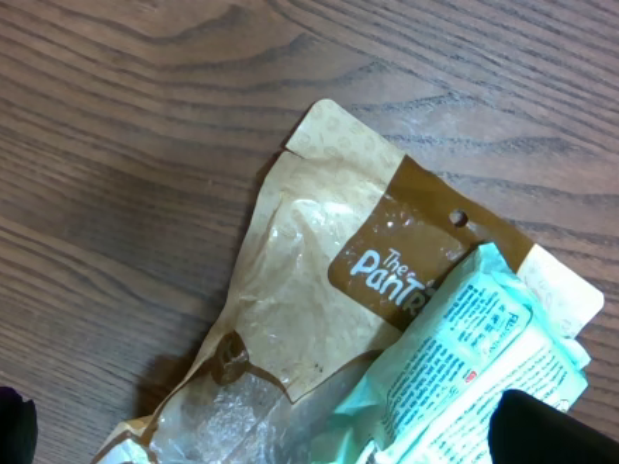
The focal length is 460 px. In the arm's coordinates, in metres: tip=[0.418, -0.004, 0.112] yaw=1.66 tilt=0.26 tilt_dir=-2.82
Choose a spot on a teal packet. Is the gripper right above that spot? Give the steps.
Teal packet: pixel (400, 450)
Where the gripper would land: (257, 293)
Offset right in the image ≈ 0.055 m
Offset up in the image ≈ -0.055 m
Image right, in the arm's axes = (cos(yaw), sin(yaw)) = (cos(1.66), sin(1.66)) = (-0.089, 0.996)
Image up, in the arm's axes = (-sin(yaw), cos(yaw)) = (-0.996, -0.089)
Move = offset right × image right + offset up × image up = 0.055 × (-0.089, 0.996) + (-0.055) × (-0.996, -0.089) = (0.050, 0.060) m
New position = tip + move = (0.418, -0.004) + (0.050, 0.060) = (0.468, 0.056) m
Distance to move = √(0.050² + 0.060²) = 0.078 m
Lined up (within 0.02 m)? 0.078 ≥ 0.02, so no
